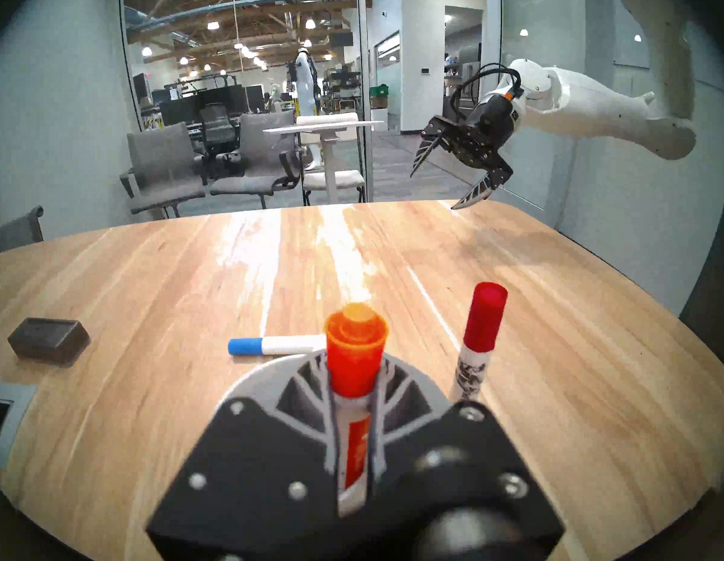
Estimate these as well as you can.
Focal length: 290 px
The extra depth of the surface at (336,12) over the surface at (591,520) is 14.4 feet.
The surface at (547,193) is at a depth of 6.1 feet.
From the surface at (403,11) to the surface at (223,461) it is 21.2 feet.
